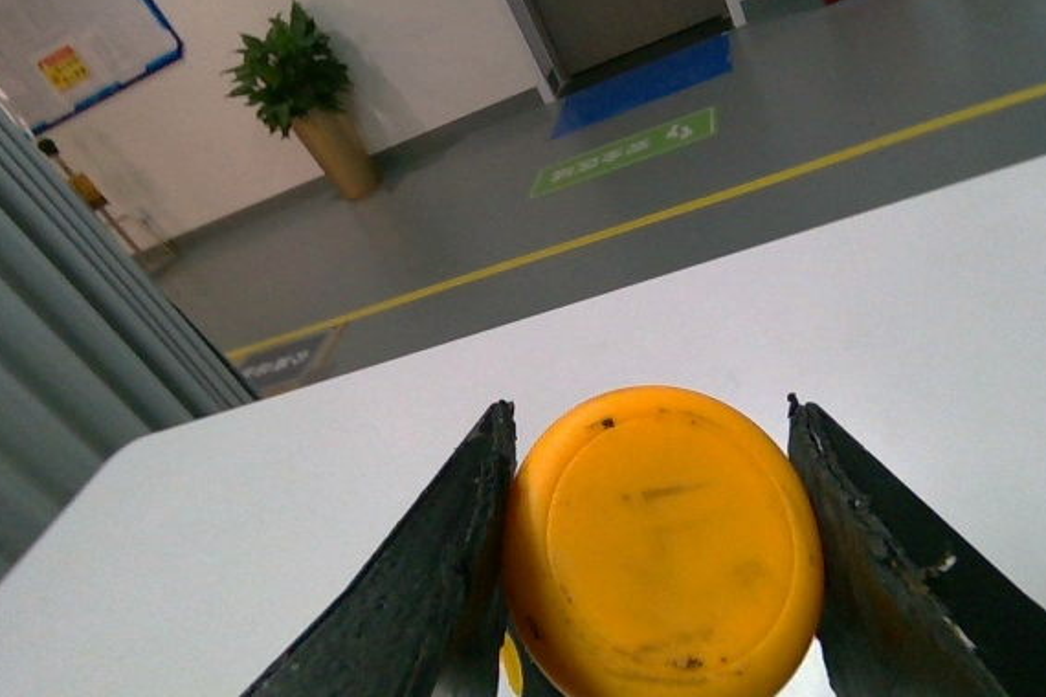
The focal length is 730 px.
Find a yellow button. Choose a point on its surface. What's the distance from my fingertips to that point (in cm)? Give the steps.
Where the fingertips would meet: pixel (633, 429), depth ≈ 10.0 cm
Yellow button: pixel (667, 564), depth ≈ 7.9 cm
Forward = object depth - fingertip depth = 7.9 - 10.0 = -2.1 cm
Right of the fingertips ≈ 0.2 cm
Down from the fingertips ≈ 1.0 cm
Distance = sqrt(forward^2 + right^2 + down^2) = sqrt((-2.1)^2 + 0.2^2 + 1.0^2) = 2.3 cm
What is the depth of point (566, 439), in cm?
8.7
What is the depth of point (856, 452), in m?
0.09
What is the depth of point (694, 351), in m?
0.43
